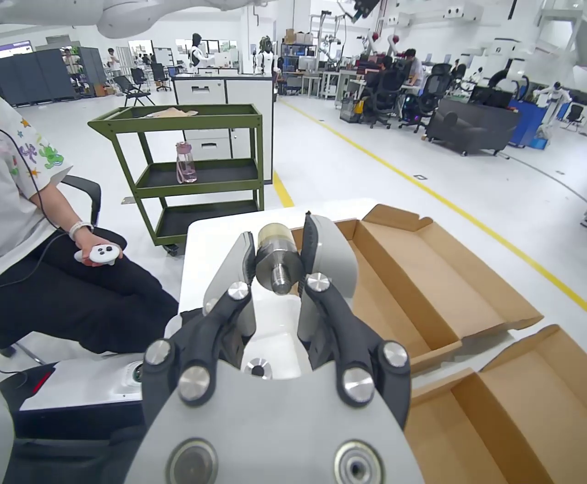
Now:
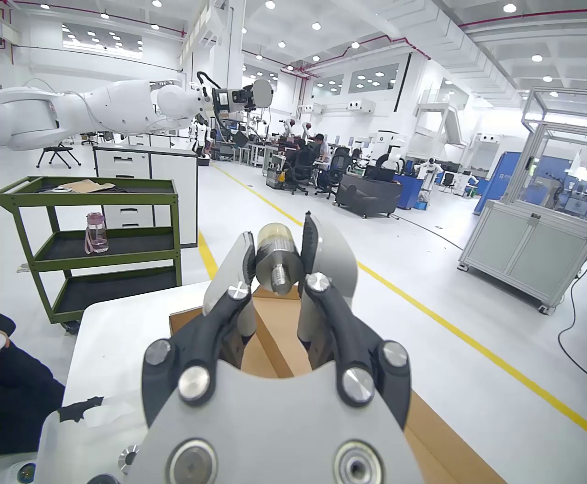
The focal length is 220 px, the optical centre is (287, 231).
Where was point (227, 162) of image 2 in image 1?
[295, 96]
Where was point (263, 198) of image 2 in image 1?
[336, 133]
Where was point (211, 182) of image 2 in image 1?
[279, 117]
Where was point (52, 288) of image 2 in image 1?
[153, 215]
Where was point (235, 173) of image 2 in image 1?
[304, 107]
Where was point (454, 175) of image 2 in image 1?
[583, 108]
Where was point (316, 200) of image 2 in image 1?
[400, 135]
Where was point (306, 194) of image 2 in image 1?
[388, 127]
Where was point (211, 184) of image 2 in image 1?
[280, 120]
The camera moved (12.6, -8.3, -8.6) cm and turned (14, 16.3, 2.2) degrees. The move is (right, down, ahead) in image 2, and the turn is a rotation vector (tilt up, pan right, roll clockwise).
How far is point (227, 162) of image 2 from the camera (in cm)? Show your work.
In image 1: (295, 96)
Lens distortion: small
Without the rotation = (295, 96) rotated by (-14, -16.3, -2.2) degrees = (230, 160)
Parallax in x = 230 - 227 = 3 px, too small to triangulate
Depth ~ 629.1 cm
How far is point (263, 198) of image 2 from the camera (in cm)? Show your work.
In image 1: (336, 133)
Lens distortion: small
Without the rotation = (336, 133) rotated by (-14, -16.3, -2.2) degrees = (269, 193)
Parallax in x = 269 - 263 = 6 px, too small to triangulate
Depth ~ 364.6 cm
